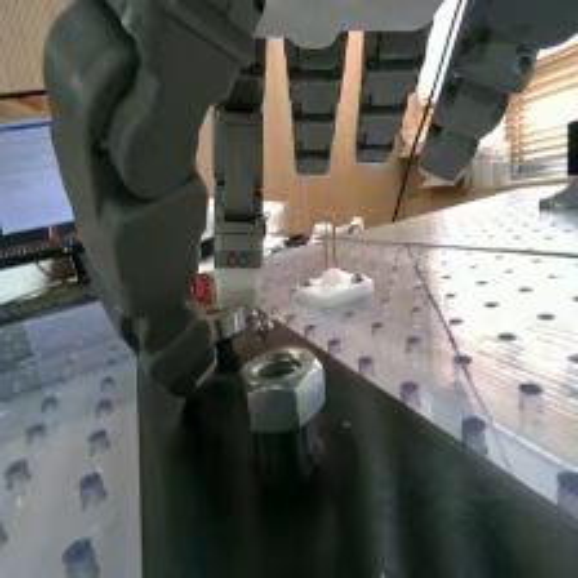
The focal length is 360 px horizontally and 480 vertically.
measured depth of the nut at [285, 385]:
7.7 centimeters.
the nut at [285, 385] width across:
1.7 centimeters.
